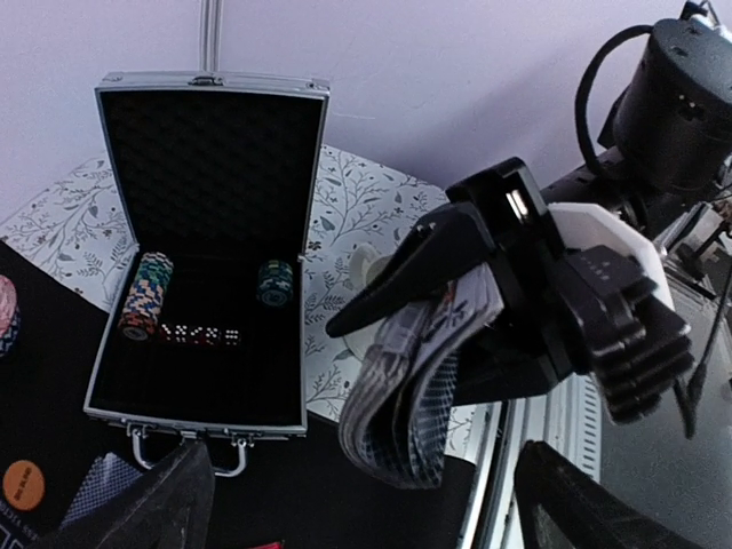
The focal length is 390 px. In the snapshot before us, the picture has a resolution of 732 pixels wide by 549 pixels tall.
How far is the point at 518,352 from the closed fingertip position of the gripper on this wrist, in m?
0.091

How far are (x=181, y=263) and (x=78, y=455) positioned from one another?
0.773 feet

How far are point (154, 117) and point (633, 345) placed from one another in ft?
1.193

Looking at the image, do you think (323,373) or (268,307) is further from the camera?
(268,307)

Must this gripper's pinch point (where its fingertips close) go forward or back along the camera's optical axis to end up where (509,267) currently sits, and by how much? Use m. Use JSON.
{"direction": "forward", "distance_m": 0.052}

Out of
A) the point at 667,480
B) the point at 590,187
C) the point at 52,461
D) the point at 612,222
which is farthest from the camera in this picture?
the point at 667,480

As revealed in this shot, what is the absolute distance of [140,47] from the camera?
0.544 meters

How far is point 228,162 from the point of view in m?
0.350

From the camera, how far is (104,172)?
536 millimetres

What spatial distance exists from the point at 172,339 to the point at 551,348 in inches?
13.43

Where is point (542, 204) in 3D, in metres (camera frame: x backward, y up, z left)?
(-0.142, 0.026, -0.071)

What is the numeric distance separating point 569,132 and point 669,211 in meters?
0.522

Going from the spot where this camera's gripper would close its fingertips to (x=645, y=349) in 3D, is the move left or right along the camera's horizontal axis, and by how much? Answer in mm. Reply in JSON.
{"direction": "right", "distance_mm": 59}

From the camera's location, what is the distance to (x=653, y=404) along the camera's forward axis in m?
0.069

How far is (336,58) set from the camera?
654 millimetres

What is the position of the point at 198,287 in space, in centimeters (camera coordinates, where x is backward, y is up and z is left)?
(-41.3, -2.0, 18.5)

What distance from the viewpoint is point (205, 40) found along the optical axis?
2.230 feet

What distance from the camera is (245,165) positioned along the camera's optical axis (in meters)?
0.355

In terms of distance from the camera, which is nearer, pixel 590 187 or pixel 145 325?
pixel 590 187

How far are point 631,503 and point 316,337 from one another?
426 millimetres

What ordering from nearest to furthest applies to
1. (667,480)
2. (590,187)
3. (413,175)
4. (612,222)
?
(612,222) → (590,187) → (667,480) → (413,175)

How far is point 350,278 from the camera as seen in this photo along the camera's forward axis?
46.5cm

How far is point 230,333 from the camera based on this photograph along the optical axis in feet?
1.222

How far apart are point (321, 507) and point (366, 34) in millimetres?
697

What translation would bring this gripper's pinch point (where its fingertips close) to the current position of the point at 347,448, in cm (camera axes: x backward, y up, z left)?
(-1.9, -0.4, 0.5)

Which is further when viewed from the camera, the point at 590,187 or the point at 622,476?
the point at 622,476

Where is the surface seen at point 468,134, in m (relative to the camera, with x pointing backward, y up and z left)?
(-0.666, 0.248, -0.193)
